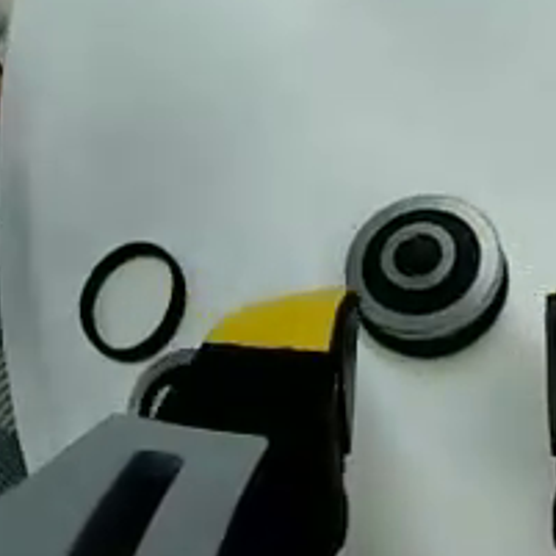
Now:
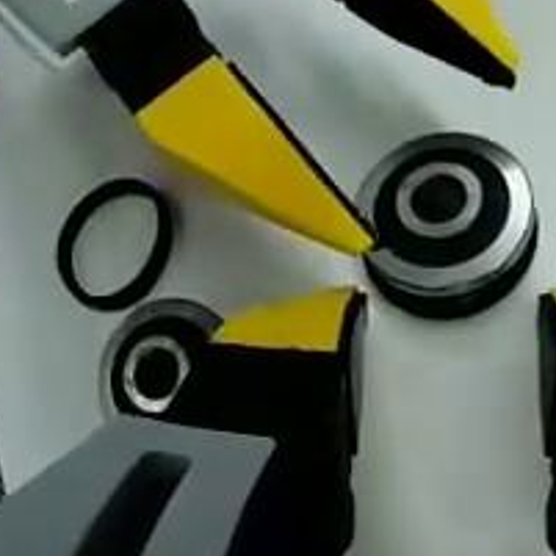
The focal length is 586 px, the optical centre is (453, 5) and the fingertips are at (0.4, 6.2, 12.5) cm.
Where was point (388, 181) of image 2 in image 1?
[374, 240]
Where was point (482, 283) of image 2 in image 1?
[459, 327]
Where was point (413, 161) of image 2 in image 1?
[395, 222]
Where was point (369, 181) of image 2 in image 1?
[357, 241]
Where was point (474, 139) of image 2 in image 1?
[449, 199]
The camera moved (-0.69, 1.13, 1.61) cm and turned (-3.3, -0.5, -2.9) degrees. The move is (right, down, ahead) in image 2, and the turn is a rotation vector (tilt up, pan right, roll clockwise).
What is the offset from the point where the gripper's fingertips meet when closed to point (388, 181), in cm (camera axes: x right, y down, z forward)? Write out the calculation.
Match in image 1: (374, 240)
Lens distortion: too large to triangulate
Depth ≈ 13.2 cm
Right of the camera = (x - centre x) × depth / focal length = (388 - 453) × 13.2 / 586 = -1.5 cm
Down from the camera = (y - centre y) × depth / focal length = (181 - 5) × 13.2 / 586 = 4.0 cm
From the fingertips = (right, down, depth) - fingertips = (-1.5, 4.0, 13.2) - (0.4, 6.2, 12.5) = (-1.9, -2.2, 0.7) cm
If I closed now, would that point be between the fingertips? no
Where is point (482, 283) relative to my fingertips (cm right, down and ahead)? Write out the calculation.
Match in image 1: (459, 327)
Lens distortion: too large to triangulate
Depth ≈ 11.4 cm
Right of the camera ≈ 0.6 cm
Down from the camera ≈ 5.9 cm
From the fingertips = (right, down, depth) - fingertips = (0.6, 5.9, 11.4) - (0.4, 6.2, 12.5) = (0.2, -0.3, -1.1) cm
If I closed now, would that point be between the fingertips? yes
